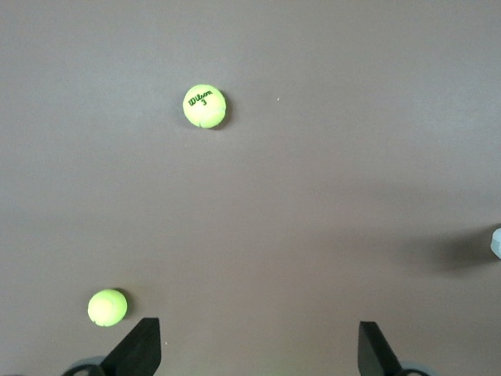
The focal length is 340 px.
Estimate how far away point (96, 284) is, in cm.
66.2
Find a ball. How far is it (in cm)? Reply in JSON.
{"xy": [203, 100], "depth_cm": 52.4}
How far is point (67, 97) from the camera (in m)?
0.585
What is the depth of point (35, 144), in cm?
60.4
